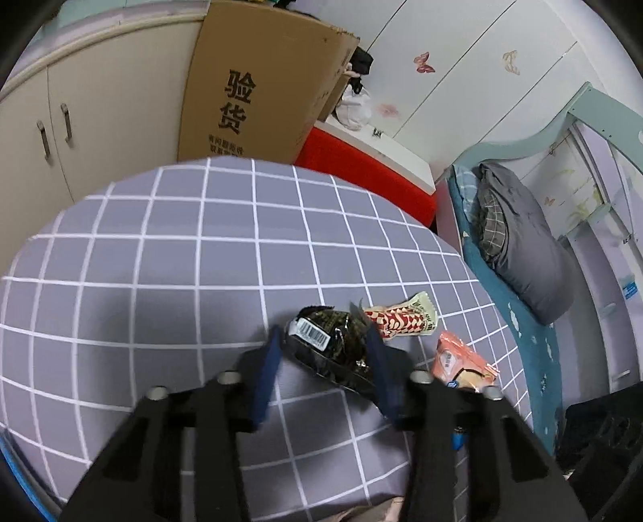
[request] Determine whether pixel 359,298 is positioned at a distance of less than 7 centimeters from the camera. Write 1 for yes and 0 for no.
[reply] 0
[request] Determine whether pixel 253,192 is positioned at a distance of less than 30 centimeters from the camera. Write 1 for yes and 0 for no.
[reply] 1
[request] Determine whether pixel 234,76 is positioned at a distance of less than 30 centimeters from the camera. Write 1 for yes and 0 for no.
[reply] 0
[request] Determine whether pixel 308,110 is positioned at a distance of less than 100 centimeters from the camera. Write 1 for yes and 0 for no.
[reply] 1
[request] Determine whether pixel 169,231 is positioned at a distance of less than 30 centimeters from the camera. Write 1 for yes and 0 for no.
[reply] 1
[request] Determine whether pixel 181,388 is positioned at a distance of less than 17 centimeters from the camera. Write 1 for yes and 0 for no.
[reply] 1
